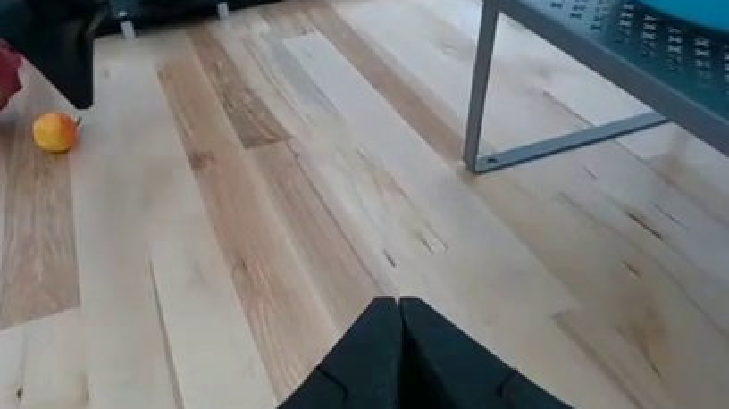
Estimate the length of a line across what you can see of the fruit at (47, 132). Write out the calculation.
Physical span ≈ 3.3 cm
Endpoints: (32, 131), (76, 134)
Span in the image = √((76 − 32)² + (134 − 131)²) = 44 px
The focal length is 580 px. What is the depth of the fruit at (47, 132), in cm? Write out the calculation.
Distance = focal length × physical span ÷ span in the image = 580 × 3.3 ÷ 44 = 43.5 cm
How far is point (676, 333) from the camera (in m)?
0.308
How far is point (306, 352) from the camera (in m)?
0.310
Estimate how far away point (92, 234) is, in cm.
39.0
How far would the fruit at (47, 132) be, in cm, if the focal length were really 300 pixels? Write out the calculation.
Distance = focal length × physical span ÷ span in the image = 300 × 3.3 ÷ 44 = 22.5 cm
